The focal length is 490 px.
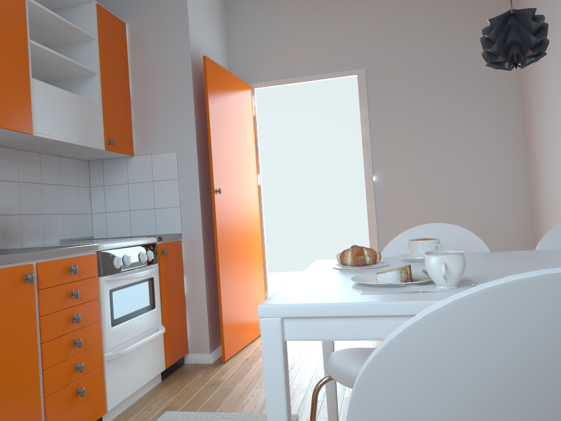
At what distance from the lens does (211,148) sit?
3.20m

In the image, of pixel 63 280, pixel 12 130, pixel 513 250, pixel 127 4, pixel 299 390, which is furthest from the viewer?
pixel 513 250

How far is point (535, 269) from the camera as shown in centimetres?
113

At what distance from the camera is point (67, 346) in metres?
2.03

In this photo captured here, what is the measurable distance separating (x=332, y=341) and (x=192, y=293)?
1735 millimetres

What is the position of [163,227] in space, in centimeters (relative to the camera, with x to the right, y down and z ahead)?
(-69, 15, 328)

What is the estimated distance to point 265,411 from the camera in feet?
7.66

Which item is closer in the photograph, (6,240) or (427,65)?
(6,240)

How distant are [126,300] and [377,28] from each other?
283 centimetres

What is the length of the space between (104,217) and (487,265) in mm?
2721

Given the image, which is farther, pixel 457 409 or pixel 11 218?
pixel 11 218

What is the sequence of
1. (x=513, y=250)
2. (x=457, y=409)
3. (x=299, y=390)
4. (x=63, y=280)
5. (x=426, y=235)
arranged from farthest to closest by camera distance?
(x=513, y=250) > (x=299, y=390) > (x=63, y=280) > (x=426, y=235) > (x=457, y=409)

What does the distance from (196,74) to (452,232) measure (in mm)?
2192

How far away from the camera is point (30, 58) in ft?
7.90

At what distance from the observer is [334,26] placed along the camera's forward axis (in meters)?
3.94

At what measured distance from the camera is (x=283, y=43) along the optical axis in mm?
4041

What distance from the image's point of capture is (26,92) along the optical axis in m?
2.34

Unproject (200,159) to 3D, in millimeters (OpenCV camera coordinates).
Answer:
(-444, -306, 3284)

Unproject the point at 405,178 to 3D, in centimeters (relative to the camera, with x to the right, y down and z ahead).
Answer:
(109, -21, 380)

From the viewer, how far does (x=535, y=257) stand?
53.0 inches

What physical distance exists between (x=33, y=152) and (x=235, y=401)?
1.84 metres

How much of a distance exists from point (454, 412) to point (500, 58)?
1.12 meters

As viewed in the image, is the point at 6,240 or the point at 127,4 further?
the point at 127,4
